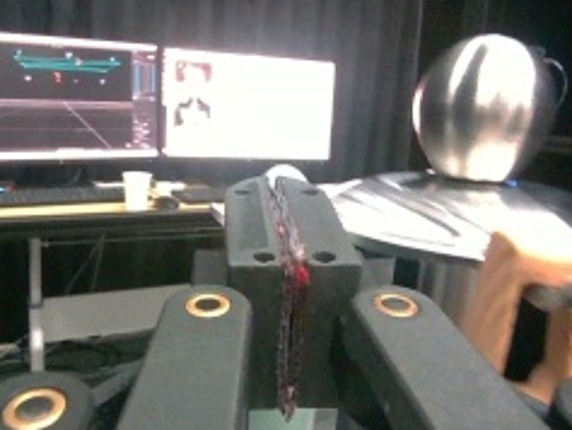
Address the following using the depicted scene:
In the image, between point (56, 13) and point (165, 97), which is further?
point (56, 13)

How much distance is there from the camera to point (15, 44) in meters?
1.307

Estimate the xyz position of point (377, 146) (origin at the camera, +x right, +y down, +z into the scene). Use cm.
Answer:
(42.7, -32.9, 256.1)

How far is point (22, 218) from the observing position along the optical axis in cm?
95.2

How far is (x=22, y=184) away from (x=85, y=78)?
1.195 ft

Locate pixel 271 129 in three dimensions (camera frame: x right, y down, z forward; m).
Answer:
(-0.054, -0.291, 1.777)

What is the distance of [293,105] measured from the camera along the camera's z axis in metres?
1.799

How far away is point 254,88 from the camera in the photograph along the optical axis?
1.711m

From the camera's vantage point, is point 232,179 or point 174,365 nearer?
point 174,365

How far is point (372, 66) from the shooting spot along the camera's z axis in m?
2.469

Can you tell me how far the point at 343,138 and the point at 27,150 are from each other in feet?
4.821

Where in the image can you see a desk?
[83,211]

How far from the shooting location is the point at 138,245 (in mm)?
1887

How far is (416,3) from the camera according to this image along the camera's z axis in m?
2.544

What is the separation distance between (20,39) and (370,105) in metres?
1.616

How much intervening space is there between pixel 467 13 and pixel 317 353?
1.601 metres

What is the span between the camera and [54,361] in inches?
74.01

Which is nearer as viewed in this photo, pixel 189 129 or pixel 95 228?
pixel 95 228
